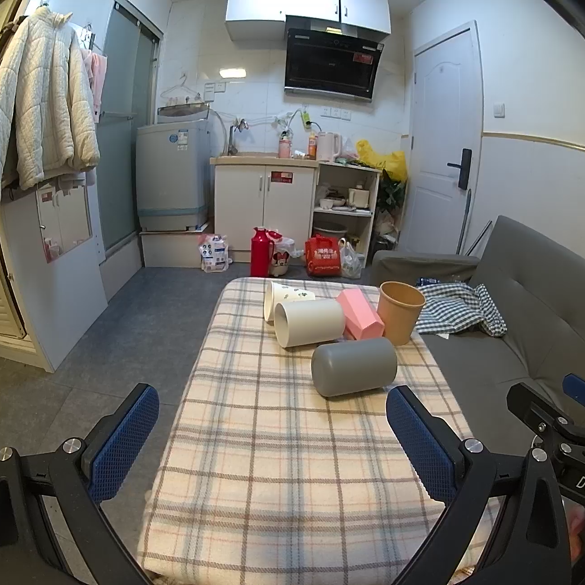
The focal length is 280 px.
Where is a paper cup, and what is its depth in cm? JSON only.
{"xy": [316, 321], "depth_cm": 42.3}
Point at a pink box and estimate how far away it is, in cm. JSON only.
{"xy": [363, 323], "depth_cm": 44.1}
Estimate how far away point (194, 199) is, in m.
1.765
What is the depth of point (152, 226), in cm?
185.6
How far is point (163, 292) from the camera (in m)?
1.670
